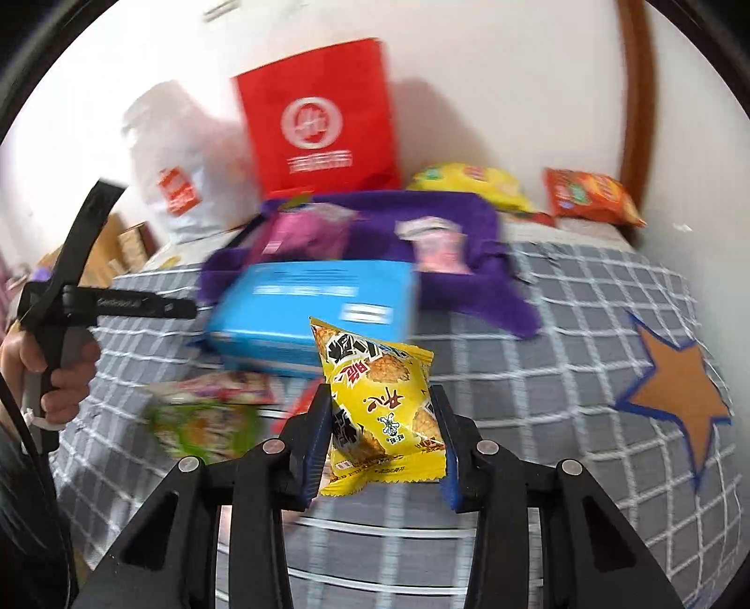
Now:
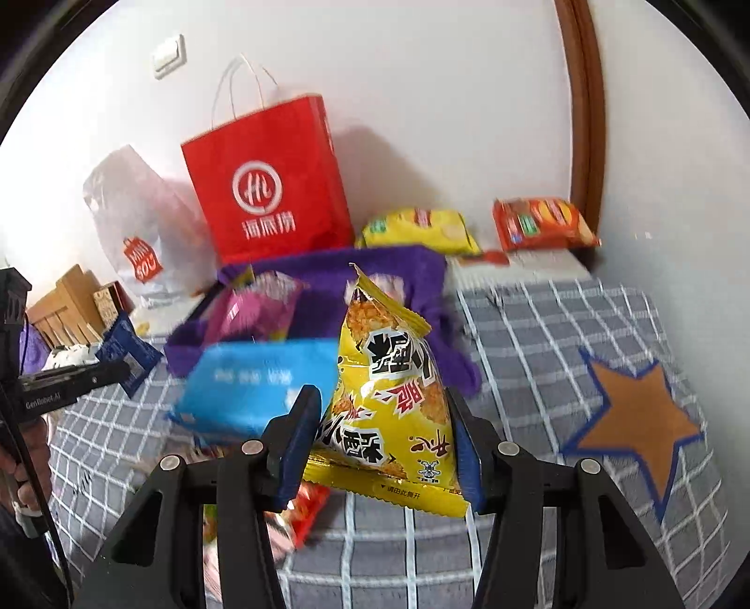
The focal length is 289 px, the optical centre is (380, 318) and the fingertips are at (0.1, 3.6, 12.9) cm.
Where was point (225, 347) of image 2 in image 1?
[272, 265]
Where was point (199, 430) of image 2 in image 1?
[231, 352]
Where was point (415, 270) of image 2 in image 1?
[470, 215]
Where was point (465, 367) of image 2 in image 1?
[522, 309]
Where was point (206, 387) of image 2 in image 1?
[245, 306]
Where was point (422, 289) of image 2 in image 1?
[477, 232]
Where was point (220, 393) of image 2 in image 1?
[261, 311]
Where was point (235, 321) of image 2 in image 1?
[285, 241]
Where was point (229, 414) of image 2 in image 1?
[270, 332]
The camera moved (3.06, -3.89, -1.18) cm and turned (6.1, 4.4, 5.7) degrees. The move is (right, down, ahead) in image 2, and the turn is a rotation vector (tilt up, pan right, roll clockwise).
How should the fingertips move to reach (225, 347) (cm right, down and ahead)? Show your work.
In image 1: (272, 265)
Lens distortion: too large to triangulate
Depth by eye: about 24.7 cm
Right of the camera: about -14.8 cm
Down from the camera: about 2.7 cm
Offset = (right, down, depth) - fingertips = (-14.8, 2.7, 24.7) - (0.1, 3.6, 12.9) = (-14.9, -0.9, 11.8) cm
Between the fingers? no
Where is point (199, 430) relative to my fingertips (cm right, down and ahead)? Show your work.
In image 1: (231, 352)
Lens distortion: too large to triangulate
Depth by eye: about 20.8 cm
Right of the camera: about -16.3 cm
Down from the camera: about 10.0 cm
Offset = (right, down, depth) - fingertips = (-16.3, 10.0, 20.8) - (0.1, 3.6, 12.9) = (-16.4, 6.4, 7.9) cm
Between the fingers? no
